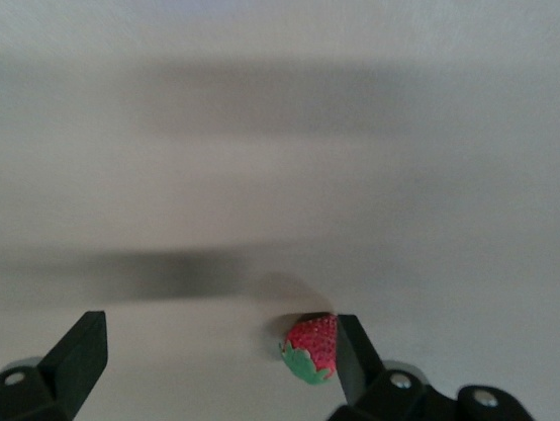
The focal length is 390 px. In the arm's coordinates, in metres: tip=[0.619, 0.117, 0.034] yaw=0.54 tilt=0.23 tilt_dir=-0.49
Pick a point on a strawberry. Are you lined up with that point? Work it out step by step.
Strawberry: pixel (307, 352)
Where the gripper would land: (220, 273)
Offset right in the picture ≈ 0.042 m
Offset up in the picture ≈ -0.038 m
Picture right, in the arm's axes = (cos(yaw), sin(yaw)) = (cos(0.54), sin(0.54)) = (0.858, 0.514)
Picture up, in the arm's axes = (-sin(yaw), cos(yaw)) = (-0.514, 0.858)
Move = offset right × picture right + offset up × picture up = 0.042 × (0.858, 0.514) + (-0.038) × (-0.514, 0.858) = (0.056, -0.011) m
New position = tip + move = (0.619, 0.117) + (0.056, -0.011) = (0.675, 0.106) m
Distance to move = √(0.056² + (-0.011)²) = 0.057 m
Lined up (within 0.02 m)? 0.057 ≥ 0.02, so no
